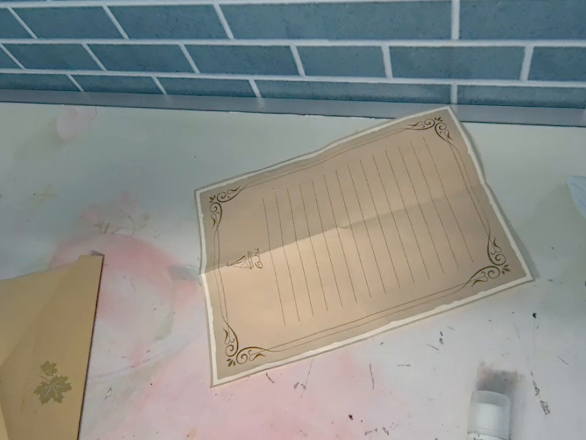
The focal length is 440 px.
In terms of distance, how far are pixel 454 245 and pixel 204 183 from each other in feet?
0.820

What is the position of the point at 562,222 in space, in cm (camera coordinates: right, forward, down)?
(21.5, 32.3, 0.2)

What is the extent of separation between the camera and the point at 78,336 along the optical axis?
40.6 cm

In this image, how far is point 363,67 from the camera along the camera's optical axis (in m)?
0.445

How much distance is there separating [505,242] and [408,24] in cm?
19.5

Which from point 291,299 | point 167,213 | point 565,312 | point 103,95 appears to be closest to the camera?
point 565,312

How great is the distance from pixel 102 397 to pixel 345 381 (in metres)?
0.202

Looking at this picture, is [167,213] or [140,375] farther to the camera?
[167,213]

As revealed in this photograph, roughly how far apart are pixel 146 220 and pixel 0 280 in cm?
15.3

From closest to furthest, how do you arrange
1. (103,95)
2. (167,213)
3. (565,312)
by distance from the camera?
(565,312) < (167,213) < (103,95)

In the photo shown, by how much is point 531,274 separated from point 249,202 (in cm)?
25.5

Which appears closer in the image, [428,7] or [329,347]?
[329,347]

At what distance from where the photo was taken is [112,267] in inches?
17.26

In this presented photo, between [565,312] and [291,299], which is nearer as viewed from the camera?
[565,312]

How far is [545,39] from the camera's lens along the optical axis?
35.4 cm

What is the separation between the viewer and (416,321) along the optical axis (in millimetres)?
320

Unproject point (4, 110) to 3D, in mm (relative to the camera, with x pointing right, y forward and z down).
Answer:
(-344, 615, -118)

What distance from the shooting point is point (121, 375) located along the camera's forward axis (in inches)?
14.81

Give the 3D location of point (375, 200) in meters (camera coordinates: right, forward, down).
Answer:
(0.075, 0.386, -0.015)

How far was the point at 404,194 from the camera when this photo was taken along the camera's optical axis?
1.243ft

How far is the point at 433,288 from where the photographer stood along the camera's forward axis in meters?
0.328

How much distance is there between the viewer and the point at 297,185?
421 mm

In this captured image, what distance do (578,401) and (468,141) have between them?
22.2 cm
